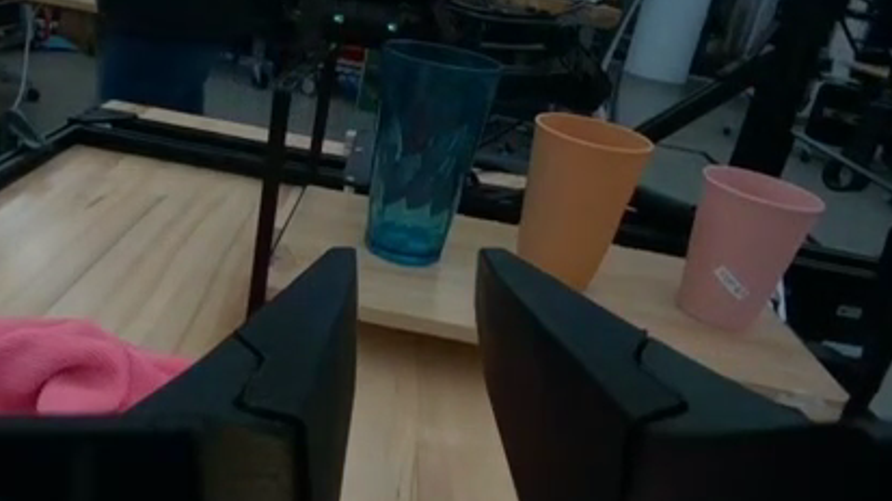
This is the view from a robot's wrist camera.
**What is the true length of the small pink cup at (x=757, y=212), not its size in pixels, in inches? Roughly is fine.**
~5 inches.

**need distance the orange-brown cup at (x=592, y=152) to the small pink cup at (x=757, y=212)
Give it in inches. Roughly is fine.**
~5 inches.

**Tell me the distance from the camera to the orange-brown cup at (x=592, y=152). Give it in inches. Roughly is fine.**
~19 inches.

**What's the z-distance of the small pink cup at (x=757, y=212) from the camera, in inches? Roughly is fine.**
~19 inches.

